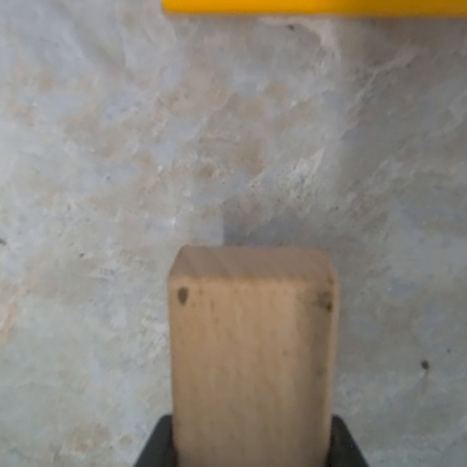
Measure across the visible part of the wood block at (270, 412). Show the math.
Real span ~ 2.8 cm
Edge pixels: (174, 412), (330, 412)
Span in pixels = 330 - 174 = 156 px
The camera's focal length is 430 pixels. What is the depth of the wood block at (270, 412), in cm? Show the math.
Distance = focal length * real span / span in pixels = 430 * 2.8 / 156 = 7.7 cm
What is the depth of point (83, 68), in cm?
9.0
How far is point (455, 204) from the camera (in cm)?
11.5
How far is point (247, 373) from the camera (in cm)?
7.7
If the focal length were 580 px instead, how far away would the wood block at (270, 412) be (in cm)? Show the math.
Distance = focal length * real span / span in pixels = 580 * 2.8 / 156 = 10.4 cm
